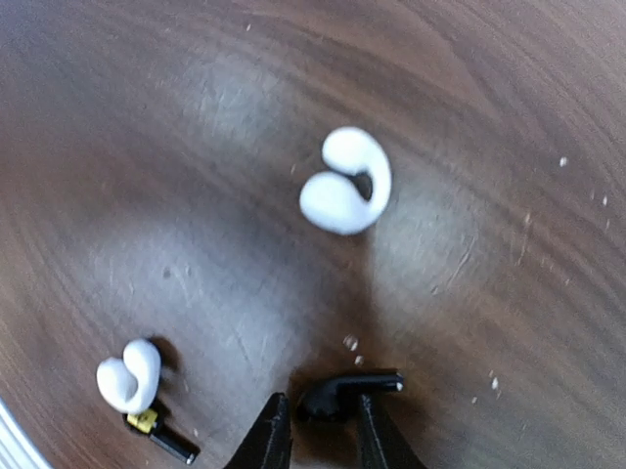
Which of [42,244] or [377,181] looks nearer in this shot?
[377,181]

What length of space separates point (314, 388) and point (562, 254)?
9.0 centimetres

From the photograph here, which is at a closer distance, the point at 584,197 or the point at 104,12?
the point at 584,197

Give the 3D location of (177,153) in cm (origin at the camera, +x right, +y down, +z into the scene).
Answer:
(-4.7, -2.6, 10.3)

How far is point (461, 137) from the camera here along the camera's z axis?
0.09 m

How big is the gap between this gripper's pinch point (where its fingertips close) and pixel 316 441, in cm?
1.6

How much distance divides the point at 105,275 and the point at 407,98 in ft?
0.40

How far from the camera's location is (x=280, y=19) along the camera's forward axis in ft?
0.33

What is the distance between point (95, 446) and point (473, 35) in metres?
0.23

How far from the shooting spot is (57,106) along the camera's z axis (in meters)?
0.11

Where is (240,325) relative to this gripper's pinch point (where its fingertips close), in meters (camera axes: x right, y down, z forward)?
(-0.026, -0.025, 0.007)

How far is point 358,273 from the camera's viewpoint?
0.10 meters

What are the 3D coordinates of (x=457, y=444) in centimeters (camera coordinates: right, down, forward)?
(4.7, 7.2, 9.0)

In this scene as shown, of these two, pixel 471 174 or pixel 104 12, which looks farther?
pixel 104 12

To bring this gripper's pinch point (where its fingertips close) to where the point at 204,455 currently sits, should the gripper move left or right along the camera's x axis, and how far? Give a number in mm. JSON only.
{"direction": "left", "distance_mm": 44}

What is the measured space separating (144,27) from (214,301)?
0.12m

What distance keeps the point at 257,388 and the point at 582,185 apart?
12.7cm

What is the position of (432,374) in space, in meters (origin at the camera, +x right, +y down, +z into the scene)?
(0.035, 0.044, 0.092)

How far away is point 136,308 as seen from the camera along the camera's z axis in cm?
10.4

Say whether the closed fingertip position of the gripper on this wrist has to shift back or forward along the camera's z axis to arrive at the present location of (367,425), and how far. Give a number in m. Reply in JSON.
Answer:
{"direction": "back", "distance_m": 0.017}

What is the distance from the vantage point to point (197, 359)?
101mm

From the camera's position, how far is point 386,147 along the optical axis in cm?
9.5

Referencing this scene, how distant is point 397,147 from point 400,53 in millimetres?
33

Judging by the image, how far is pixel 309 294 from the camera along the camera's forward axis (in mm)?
97

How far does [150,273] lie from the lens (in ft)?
0.34
